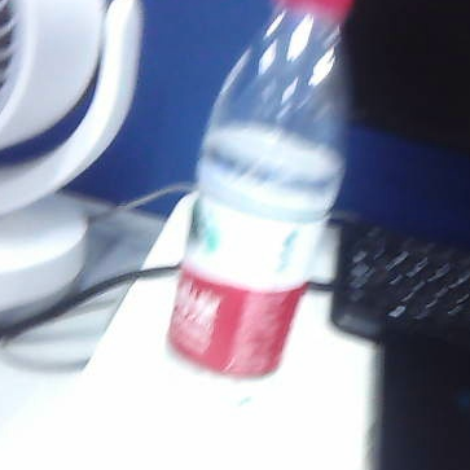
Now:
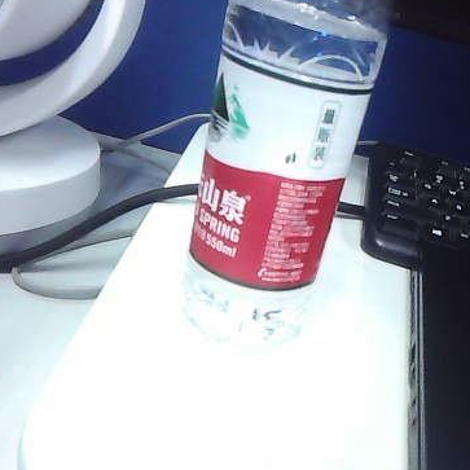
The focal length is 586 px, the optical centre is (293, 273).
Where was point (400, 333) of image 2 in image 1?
[361, 408]
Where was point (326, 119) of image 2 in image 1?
[288, 239]
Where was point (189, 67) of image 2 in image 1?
[173, 145]
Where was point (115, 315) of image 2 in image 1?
[94, 398]
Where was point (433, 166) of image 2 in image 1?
[394, 248]
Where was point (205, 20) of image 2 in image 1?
[189, 104]
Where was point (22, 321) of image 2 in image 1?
[5, 395]
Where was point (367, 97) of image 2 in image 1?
[323, 221]
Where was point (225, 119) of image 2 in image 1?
[201, 235]
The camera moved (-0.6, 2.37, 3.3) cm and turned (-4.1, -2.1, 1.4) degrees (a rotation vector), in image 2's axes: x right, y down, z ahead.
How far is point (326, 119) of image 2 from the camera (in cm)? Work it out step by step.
In image 1: (288, 239)
Lens distortion: small
Corrected for the turn = (288, 239) rotated by (4.1, 2.1, -1.4) degrees = (308, 197)
Disparity in y = 197 - 119 = 78 px
Pixels from centre = 197 - 273 = -76 px
Depth = (focal length · move down - pixels from centre · move ahead) / disparity = (586 · 2.37 - (-76) · 3.3) / 78 = (1388.82 - (-250.8)) / 78 = 1639.62 / 78 = 21.0 cm
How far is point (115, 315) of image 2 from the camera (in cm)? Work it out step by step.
In image 1: (94, 398)
Lens distortion: small
Corrected for the turn = (94, 398) rotated by (4.1, 2.1, -1.4) degrees = (123, 358)
Disparity in y = 358 - 315 = 43 px
Pixels from centre = 358 - 273 = 85 px
Depth = (focal length · move down - pixels from centre · move ahead) / disparity = (586 · 2.37 - 85 · 3.3) / 43 = (1388.82 - 280.5) / 43 = 1108.32 / 43 = 25.8 cm
